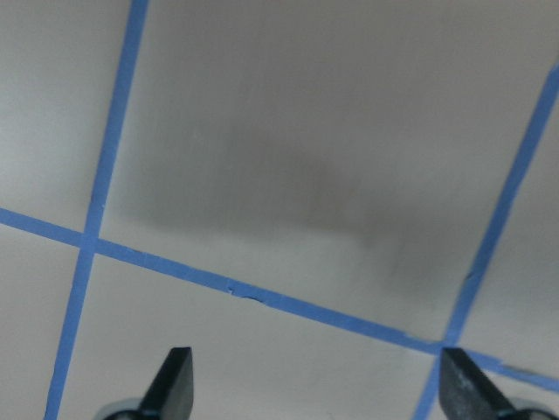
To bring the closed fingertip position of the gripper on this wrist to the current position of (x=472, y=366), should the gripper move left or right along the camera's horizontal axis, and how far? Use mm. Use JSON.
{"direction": "right", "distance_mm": 48}

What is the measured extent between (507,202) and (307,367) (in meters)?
0.162

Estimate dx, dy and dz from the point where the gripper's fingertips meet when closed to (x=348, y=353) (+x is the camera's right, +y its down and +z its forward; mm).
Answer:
(31, 34, 103)

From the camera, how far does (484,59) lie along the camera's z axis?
229mm

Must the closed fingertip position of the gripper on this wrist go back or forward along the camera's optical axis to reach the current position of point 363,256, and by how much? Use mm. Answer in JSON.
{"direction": "forward", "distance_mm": 91}

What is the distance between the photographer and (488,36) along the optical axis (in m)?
0.226

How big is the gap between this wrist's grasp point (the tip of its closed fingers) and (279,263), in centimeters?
9.8

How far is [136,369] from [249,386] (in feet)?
0.252

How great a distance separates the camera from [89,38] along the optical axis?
0.778 ft

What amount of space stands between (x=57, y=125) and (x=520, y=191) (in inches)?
11.11

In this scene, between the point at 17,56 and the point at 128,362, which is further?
the point at 128,362

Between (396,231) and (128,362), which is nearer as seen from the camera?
(396,231)

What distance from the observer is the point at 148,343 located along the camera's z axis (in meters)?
0.269

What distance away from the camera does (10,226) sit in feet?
0.848

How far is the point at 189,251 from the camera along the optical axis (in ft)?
0.841

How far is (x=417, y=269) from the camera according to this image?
0.251 m

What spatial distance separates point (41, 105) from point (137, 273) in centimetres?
11.8

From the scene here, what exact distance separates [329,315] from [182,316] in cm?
9.6

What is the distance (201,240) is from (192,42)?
0.117 meters

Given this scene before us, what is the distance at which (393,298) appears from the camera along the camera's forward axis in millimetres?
255

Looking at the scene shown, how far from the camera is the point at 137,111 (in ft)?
0.798

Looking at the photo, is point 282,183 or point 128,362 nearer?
point 282,183

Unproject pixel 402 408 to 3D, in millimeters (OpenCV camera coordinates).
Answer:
(80, 130, 269)

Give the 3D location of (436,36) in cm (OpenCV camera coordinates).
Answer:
(8.7, -9.8, 22.7)

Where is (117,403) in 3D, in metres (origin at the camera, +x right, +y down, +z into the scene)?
(-0.113, 0.131, 0.277)
